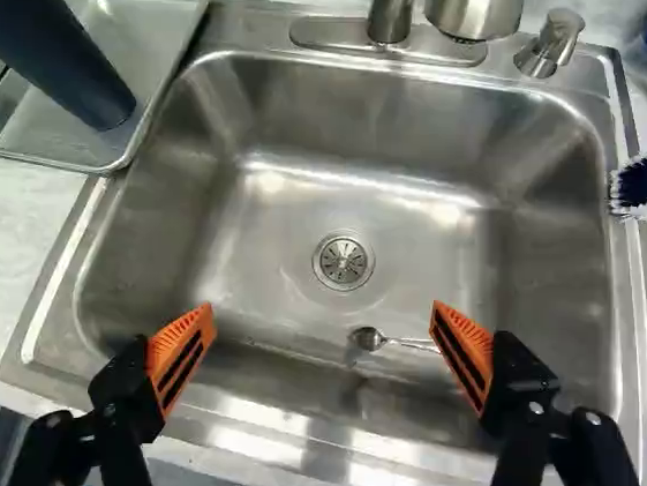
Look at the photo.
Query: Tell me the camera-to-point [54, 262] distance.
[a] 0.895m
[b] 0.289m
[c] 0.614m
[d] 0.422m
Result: b
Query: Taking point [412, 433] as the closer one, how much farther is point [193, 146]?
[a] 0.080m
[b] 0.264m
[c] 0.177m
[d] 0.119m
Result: c
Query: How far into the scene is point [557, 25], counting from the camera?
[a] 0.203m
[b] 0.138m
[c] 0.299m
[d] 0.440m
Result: c
